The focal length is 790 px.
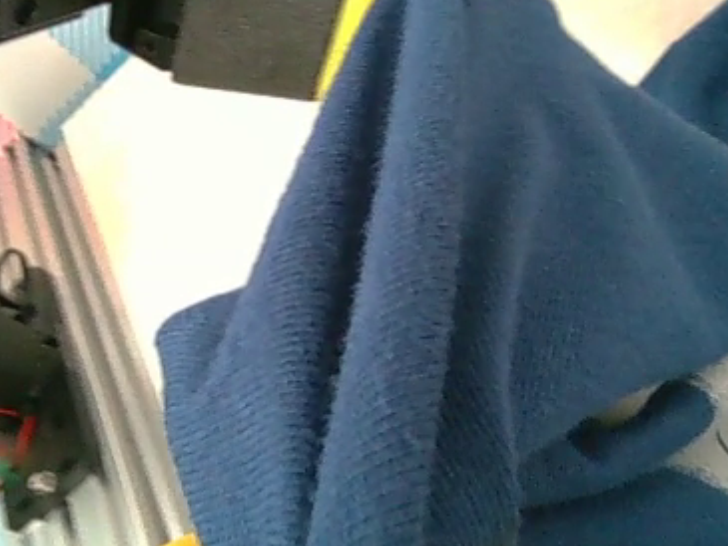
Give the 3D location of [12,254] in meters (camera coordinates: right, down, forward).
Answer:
(-0.269, -0.014, 0.581)

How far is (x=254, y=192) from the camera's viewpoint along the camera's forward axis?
474 millimetres

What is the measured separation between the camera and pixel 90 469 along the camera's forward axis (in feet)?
1.401

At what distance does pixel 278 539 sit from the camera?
6.3 centimetres

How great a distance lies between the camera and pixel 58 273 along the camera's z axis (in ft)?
1.783

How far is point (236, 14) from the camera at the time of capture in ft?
0.478

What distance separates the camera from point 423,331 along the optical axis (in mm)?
68

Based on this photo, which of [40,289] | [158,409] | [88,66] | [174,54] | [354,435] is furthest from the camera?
[88,66]

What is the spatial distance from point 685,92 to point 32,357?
381 millimetres

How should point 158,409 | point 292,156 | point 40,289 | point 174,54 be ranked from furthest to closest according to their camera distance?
point 40,289
point 292,156
point 158,409
point 174,54

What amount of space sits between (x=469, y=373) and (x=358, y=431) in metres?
0.015

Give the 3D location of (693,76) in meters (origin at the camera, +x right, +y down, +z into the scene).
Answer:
(0.133, -0.080, 0.326)

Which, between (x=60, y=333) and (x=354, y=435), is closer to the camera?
(x=354, y=435)

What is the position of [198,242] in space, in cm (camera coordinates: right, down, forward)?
(-10.3, -1.9, 48.0)

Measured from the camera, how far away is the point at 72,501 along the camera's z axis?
0.426 meters

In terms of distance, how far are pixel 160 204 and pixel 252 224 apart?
9.7 cm

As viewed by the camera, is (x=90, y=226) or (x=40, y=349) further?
(x=90, y=226)

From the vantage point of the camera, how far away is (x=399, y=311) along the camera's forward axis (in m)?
0.068

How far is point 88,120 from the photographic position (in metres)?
0.646

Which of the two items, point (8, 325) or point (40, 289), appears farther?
point (40, 289)

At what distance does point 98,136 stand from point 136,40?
49.1 centimetres

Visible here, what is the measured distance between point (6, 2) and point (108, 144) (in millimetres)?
484
